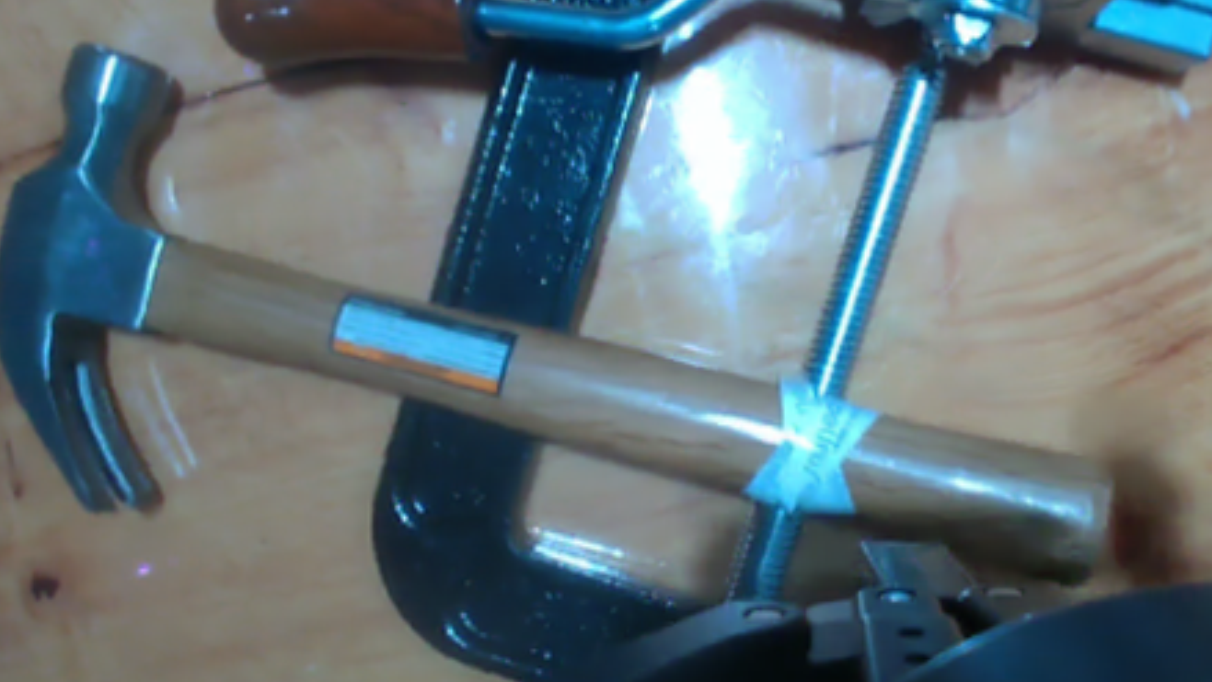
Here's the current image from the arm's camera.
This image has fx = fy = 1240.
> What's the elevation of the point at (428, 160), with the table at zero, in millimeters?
0
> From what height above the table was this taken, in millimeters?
398
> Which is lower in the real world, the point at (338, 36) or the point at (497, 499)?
point at (497, 499)
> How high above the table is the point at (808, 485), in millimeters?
50
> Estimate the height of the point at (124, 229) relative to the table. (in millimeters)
27
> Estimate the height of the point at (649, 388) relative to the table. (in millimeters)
44
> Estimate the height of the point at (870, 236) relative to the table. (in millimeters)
23
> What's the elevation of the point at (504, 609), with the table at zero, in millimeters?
16
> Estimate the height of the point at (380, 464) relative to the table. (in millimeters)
0
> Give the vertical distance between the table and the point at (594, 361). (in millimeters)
41
